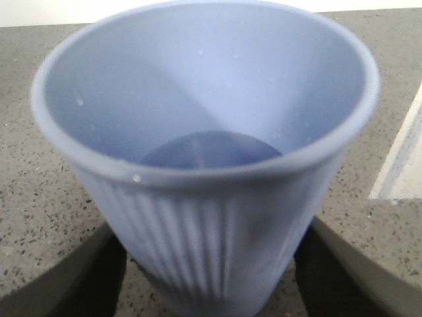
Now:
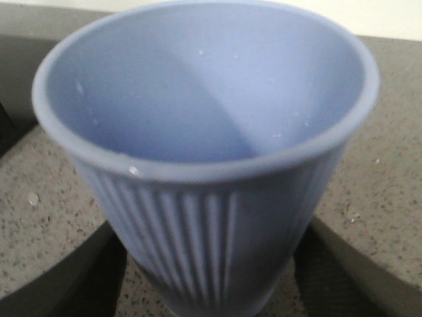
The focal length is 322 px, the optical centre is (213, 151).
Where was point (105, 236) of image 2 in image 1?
on the gripper
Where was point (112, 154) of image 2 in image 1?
moved
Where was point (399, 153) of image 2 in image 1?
hidden
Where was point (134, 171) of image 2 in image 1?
moved
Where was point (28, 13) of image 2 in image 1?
out of view
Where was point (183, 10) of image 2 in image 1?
moved
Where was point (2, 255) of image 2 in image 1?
out of view
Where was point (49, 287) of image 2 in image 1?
on the gripper
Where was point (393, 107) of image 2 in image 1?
hidden
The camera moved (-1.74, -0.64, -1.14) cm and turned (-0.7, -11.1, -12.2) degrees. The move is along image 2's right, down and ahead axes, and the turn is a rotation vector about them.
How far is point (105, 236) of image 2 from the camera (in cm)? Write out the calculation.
Match in image 1: it moves with the camera, so can't triangulate
Depth ≈ 9.9 cm
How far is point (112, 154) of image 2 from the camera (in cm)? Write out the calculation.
Match in image 1: it moved, so can't triangulate
Depth ≈ 6.1 cm
